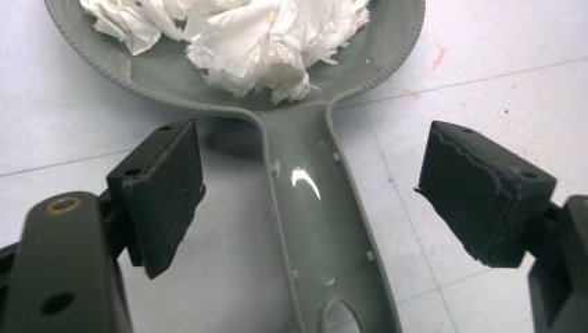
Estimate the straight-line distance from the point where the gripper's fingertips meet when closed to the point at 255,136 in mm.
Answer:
39

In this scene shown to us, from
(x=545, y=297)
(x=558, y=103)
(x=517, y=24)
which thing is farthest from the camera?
(x=517, y=24)

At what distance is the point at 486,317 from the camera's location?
12.2cm

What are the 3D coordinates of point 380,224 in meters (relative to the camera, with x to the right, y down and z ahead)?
(0.038, 0.025, 0.131)

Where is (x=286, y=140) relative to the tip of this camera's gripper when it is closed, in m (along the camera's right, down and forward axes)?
(-0.008, -0.006, 0.013)

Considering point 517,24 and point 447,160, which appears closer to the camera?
point 447,160

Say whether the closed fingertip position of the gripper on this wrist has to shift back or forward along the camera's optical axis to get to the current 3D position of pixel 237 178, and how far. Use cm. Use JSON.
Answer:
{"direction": "forward", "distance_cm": 2.3}

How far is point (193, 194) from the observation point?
0.096 metres

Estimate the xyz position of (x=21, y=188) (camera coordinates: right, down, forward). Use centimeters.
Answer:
(-10.7, 0.8, 11.8)

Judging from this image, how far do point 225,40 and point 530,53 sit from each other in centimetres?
18.0

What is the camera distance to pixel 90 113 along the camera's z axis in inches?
5.22

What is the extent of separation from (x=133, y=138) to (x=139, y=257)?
73 millimetres

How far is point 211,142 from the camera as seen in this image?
5.33 inches

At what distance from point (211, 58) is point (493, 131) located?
14.5cm

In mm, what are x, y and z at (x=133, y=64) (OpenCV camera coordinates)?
(-77, -49, 144)

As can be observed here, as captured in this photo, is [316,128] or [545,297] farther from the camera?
[316,128]

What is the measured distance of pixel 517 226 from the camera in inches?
2.86

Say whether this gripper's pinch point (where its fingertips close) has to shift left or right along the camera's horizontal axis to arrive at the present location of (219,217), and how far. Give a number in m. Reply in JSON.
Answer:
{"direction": "left", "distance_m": 0.035}

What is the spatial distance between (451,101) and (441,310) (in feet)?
0.339

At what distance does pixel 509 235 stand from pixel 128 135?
0.142 m

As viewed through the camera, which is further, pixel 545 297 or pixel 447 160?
pixel 447 160

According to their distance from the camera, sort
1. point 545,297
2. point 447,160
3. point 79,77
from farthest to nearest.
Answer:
point 79,77
point 447,160
point 545,297

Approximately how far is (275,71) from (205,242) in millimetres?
76

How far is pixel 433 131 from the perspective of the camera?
95 millimetres

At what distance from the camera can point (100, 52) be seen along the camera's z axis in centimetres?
13.6

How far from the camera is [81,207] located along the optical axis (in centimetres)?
6.6

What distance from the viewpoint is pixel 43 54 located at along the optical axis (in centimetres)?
13.9
